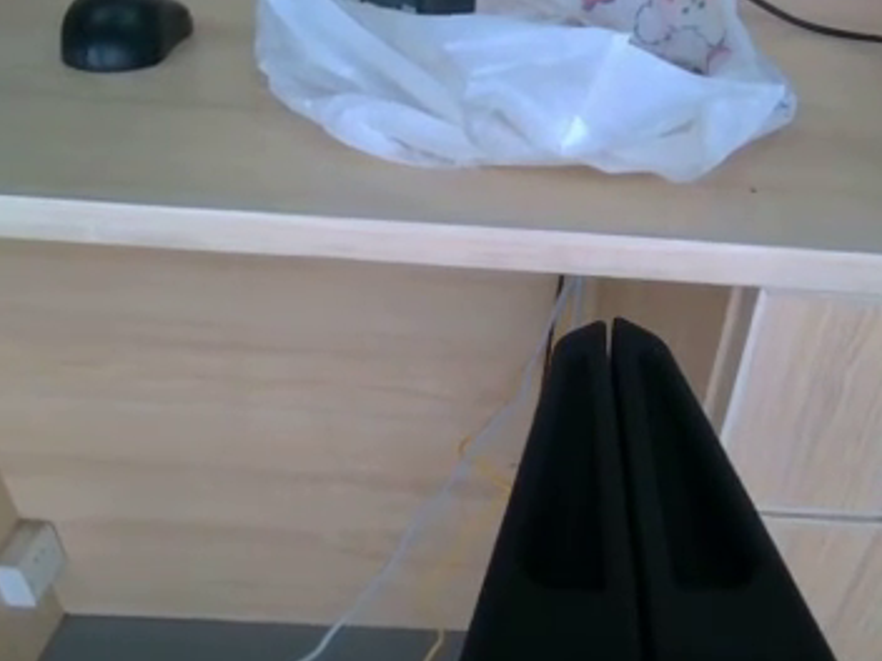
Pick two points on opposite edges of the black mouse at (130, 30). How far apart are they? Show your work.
Physical span: about 6.8 cm
Edges: (61, 30), (191, 30)
Apparent span = 191 - 61 = 130 px
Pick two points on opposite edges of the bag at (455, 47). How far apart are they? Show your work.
Physical span: about 24.1 cm
Edges: (256, 47), (752, 47)
Apparent span = 752 - 256 = 496 px
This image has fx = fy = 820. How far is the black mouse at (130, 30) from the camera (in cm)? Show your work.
Distance from the camera = focal length * physical span / apparent span = 820 * 6.8 / 130 = 42.9 cm
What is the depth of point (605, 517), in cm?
8.1
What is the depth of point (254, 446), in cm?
103.2
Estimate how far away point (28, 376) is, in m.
0.965
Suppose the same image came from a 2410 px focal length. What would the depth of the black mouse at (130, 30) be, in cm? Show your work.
Distance from the camera = focal length * physical span / apparent span = 2410 * 6.8 / 130 = 126.1 cm
